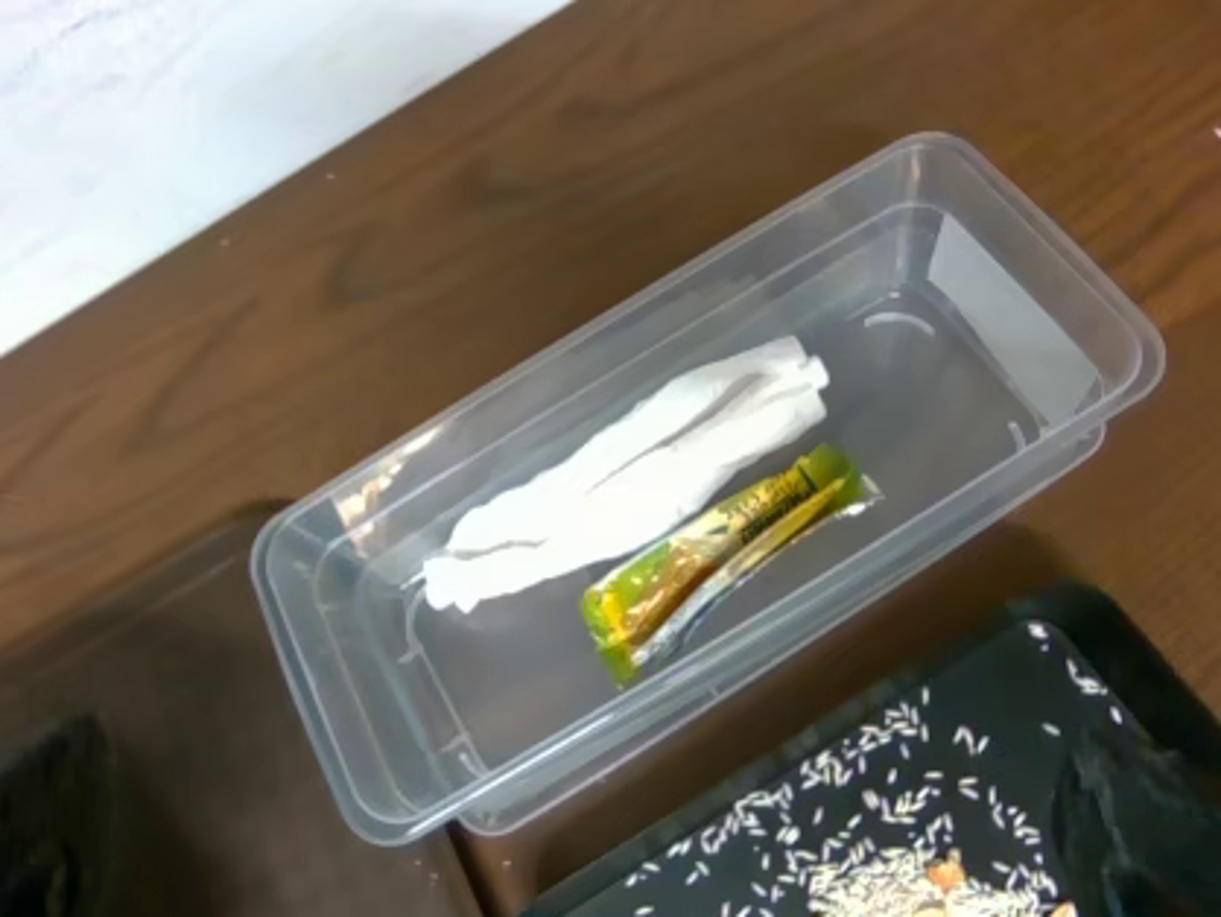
Measured end to end, the white tissue at [731, 410] is approximately 198 millimeters.
Measured across, the white tissue at [731, 410] comes to 51 millimeters.
In camera coordinates, the white tissue at [731, 410] has a depth of 413 millimeters.
